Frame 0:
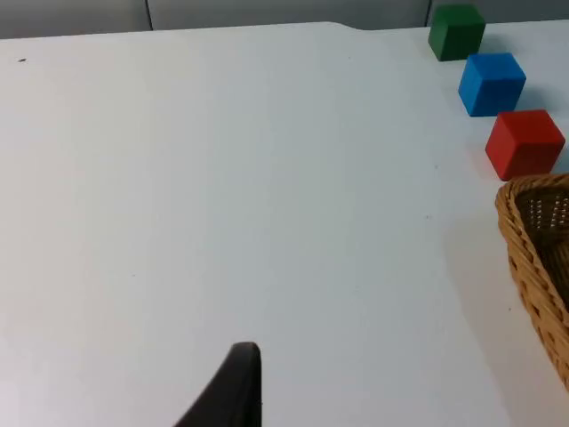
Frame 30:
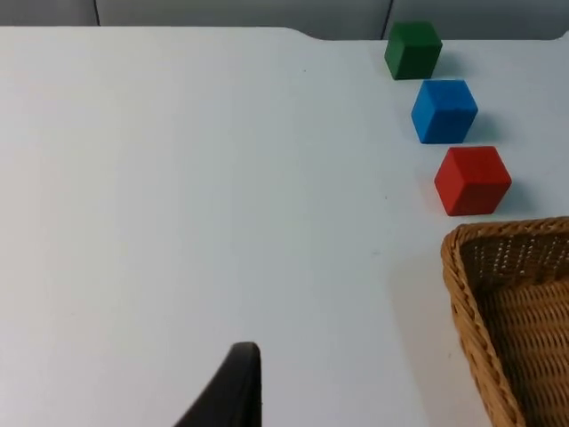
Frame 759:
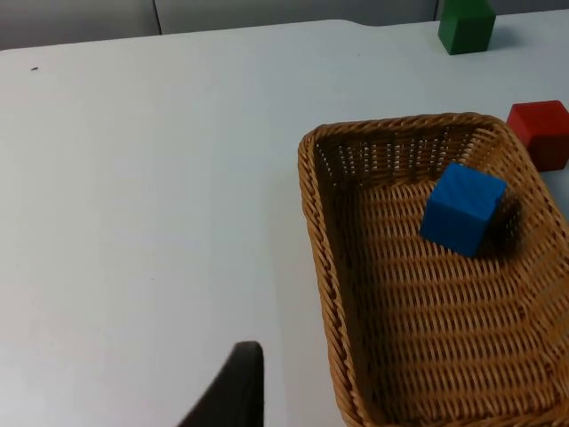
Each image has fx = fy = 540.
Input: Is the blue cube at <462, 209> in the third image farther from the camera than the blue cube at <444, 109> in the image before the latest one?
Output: No
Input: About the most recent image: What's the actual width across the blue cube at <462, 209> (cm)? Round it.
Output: 5 centimeters
